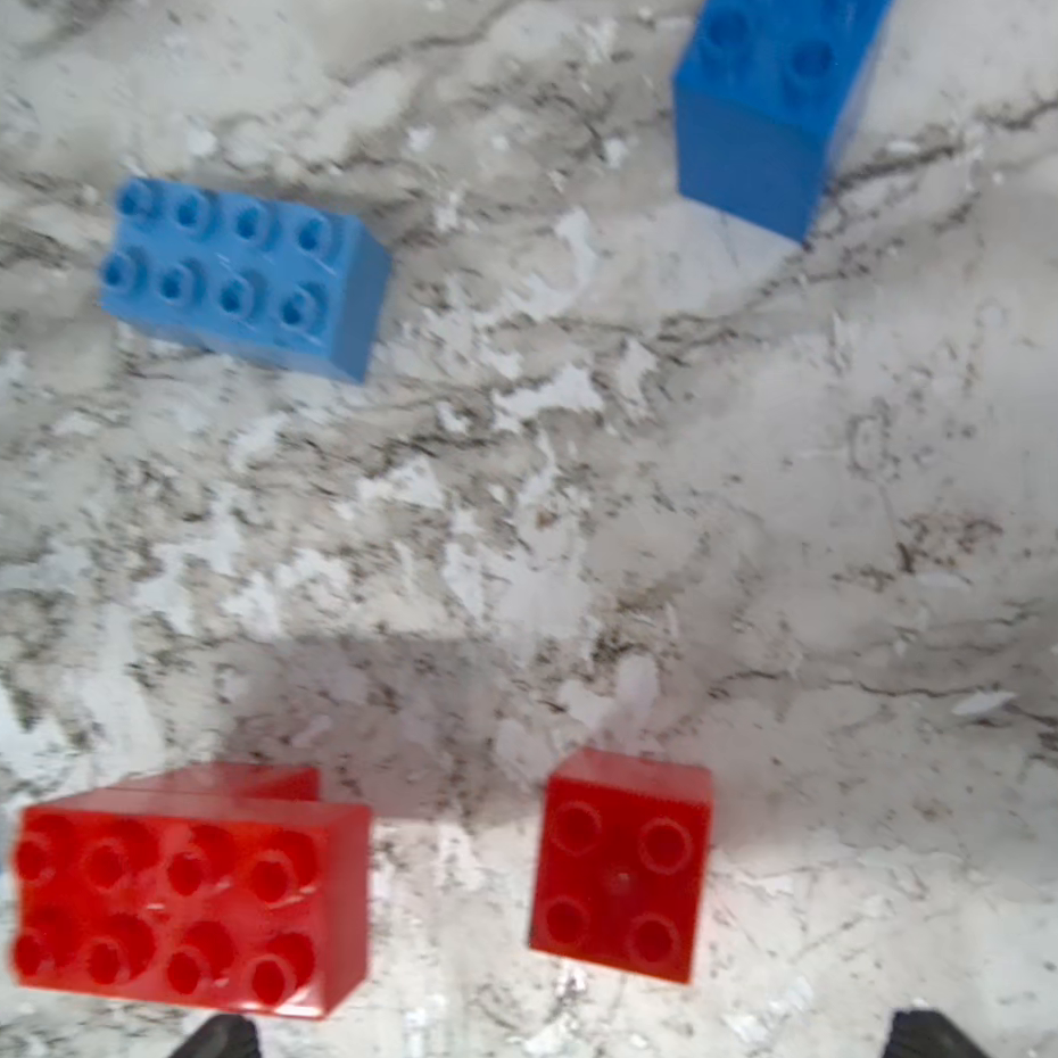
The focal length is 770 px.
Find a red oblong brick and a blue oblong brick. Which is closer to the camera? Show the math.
Red oblong brick: at (187, 903), depth ≈ 13.6 cm
Blue oblong brick: at (242, 275), depth ≈ 17.5 cm
Compare the depths: 13.6 < 17.5
Closer: red oblong brick
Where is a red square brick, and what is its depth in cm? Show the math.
Location: (620, 862)
Opposite edges: (538, 854), (704, 876)
Size in pixels = √((704 - 538)² + (876 - 854)²) = 167 px
Real size ≈ 3.0 cm
Depth = focal length · real size / size in pixels = 770 · 3.0 / 167 = 13.8 cm
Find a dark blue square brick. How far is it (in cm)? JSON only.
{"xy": [785, 81], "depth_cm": 13.7}
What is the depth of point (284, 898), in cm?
12.9
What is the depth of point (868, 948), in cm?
16.9
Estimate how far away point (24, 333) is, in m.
0.21
